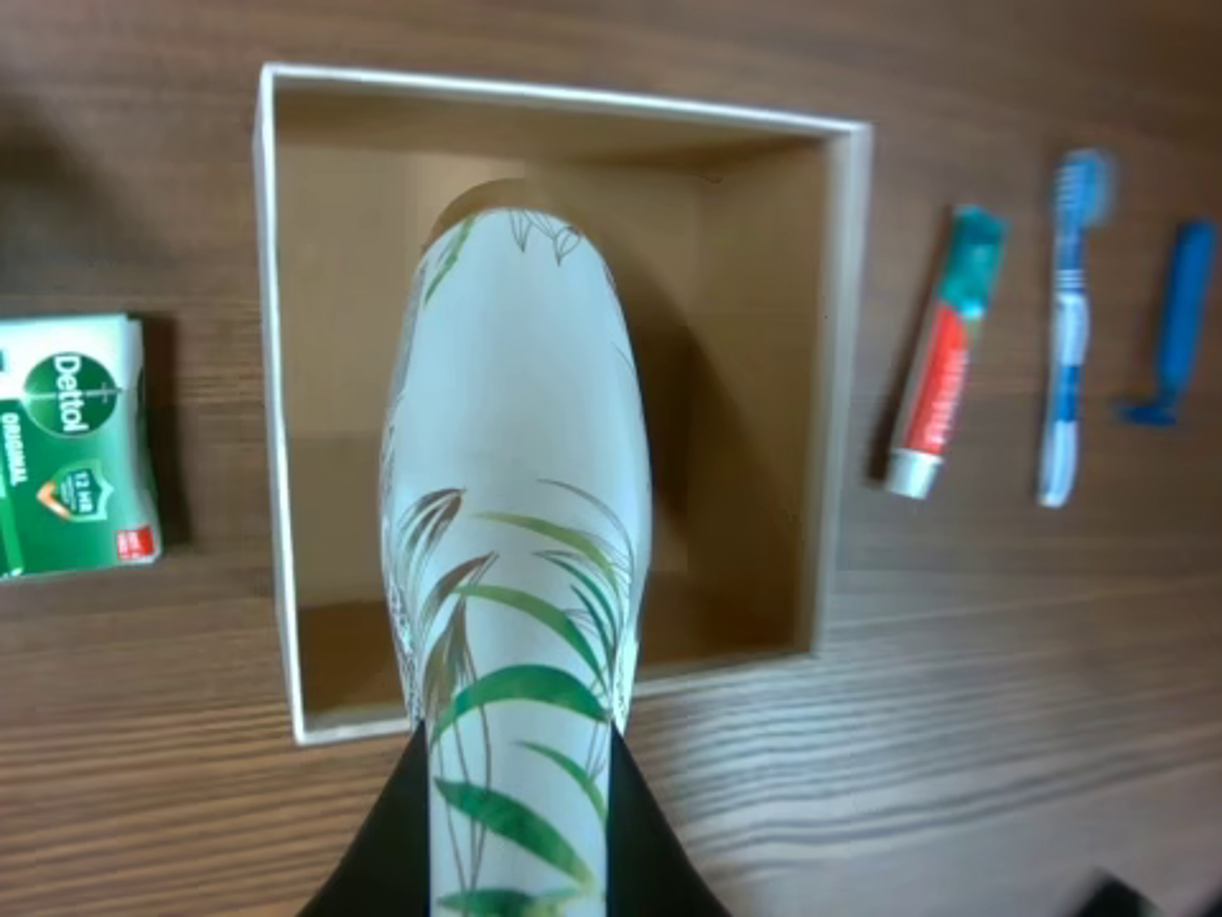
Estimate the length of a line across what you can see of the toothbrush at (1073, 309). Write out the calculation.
True size ≈ 18.7 cm
Endpoints: (1057, 506), (1086, 151)
Size in pixels = sqrt((1086 - 1057)^2 + (506 - 151)^2) = 356 px
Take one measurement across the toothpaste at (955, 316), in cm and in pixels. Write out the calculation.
True size ≈ 14.2 cm
Endpoints: (904, 495), (985, 214)
Size in pixels = sqrt((985 - 904)^2 + (495 - 214)^2) = 292 px
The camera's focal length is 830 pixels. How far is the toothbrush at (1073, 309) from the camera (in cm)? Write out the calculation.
Distance from the camera = focal length * true size / size in pixels = 830 * 18.7 / 356 = 43.6 cm
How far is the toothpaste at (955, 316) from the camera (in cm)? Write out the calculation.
Distance from the camera = focal length * true size / size in pixels = 830 * 14.2 / 292 = 40.4 cm
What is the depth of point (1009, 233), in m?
0.42
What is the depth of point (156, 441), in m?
0.31
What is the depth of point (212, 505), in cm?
32.0
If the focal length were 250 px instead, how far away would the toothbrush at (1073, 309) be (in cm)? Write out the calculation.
Distance from the camera = focal length * true size / size in pixels = 250 * 18.7 / 356 = 13.1 cm
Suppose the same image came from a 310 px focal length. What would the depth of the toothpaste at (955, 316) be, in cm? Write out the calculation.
Distance from the camera = focal length * true size / size in pixels = 310 * 14.2 / 292 = 15.1 cm
